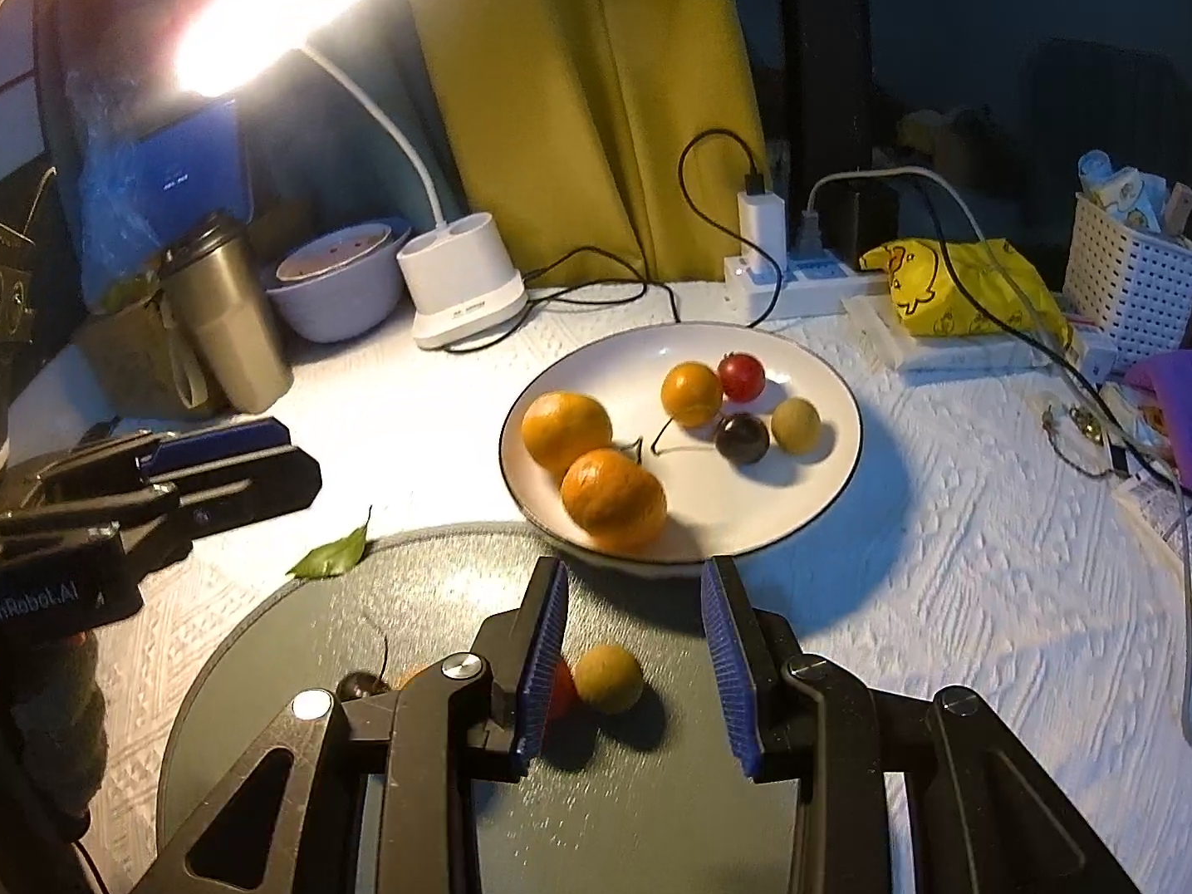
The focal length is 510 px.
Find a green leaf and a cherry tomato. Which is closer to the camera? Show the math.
Green leaf: at (333, 558), depth ≈ 23.2 cm
Cherry tomato: at (739, 370), depth ≈ 27.1 cm
Depths: 23.2 < 27.1
Closer: green leaf
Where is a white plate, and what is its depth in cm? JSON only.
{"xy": [725, 509], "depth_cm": 23.1}
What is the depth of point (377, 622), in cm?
20.3
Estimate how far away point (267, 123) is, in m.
0.37
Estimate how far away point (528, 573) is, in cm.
21.9
